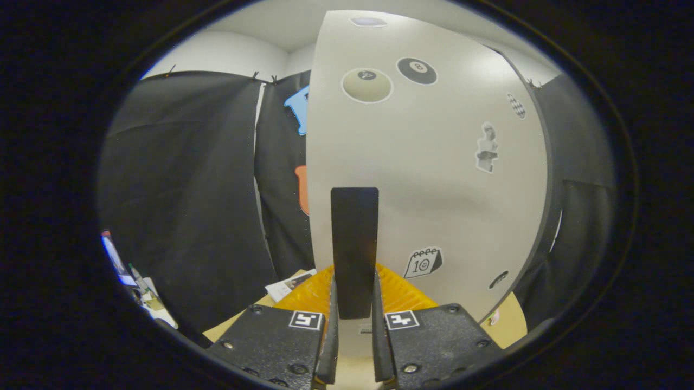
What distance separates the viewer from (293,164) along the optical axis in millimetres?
880

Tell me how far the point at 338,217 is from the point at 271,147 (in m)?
0.965

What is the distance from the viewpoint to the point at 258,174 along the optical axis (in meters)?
0.938

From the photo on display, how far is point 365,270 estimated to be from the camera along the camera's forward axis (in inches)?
4.67

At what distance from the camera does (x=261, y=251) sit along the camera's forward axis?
0.939 meters

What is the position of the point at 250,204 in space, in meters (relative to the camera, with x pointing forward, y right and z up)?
(0.892, -0.588, -0.050)

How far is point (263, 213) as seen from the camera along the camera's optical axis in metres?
0.973

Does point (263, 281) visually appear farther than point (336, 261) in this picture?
Yes

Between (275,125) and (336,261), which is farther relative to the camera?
(275,125)

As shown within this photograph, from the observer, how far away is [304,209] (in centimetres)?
90.2

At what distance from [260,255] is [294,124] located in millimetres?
917

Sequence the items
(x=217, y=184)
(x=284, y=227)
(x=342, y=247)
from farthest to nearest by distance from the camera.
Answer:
(x=284, y=227) → (x=217, y=184) → (x=342, y=247)

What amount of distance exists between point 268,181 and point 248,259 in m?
0.553

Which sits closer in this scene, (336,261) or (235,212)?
(336,261)

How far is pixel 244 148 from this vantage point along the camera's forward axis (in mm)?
818

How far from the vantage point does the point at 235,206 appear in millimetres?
796

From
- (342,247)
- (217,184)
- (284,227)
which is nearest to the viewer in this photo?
(342,247)

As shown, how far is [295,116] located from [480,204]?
3.188 ft

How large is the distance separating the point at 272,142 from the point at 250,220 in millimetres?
535

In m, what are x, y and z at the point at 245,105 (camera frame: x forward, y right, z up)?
(0.754, -0.640, 0.627)

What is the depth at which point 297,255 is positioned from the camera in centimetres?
96.5

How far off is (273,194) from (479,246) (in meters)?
0.986

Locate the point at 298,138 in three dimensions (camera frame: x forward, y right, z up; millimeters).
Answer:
(852, -285, 358)
